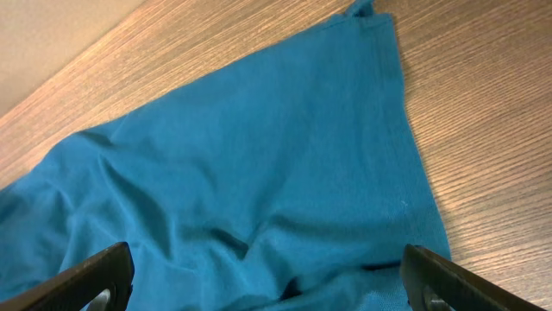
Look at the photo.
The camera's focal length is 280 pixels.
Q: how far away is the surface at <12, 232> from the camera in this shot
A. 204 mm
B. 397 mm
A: B
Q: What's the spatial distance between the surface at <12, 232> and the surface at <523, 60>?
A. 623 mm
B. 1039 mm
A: A
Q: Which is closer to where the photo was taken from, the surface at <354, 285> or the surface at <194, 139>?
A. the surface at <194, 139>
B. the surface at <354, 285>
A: B
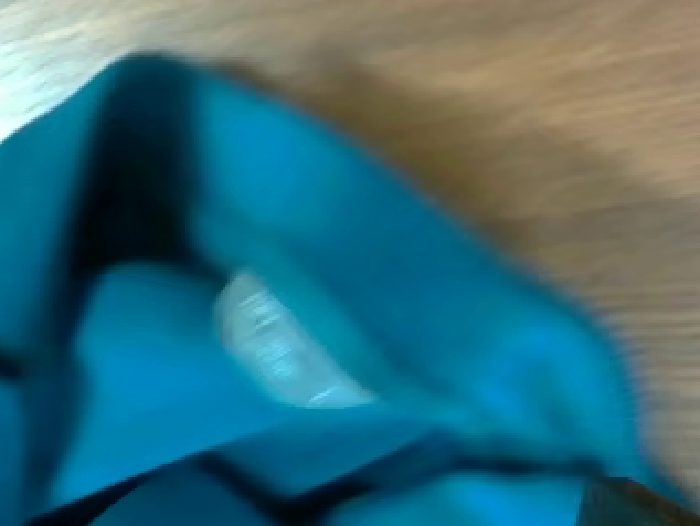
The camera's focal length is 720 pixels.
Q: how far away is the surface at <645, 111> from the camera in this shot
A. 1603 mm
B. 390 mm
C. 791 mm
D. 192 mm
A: D
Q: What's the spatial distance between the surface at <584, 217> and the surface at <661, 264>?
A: 22 mm
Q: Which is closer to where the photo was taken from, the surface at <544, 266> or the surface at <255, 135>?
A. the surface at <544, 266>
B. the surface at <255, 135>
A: B
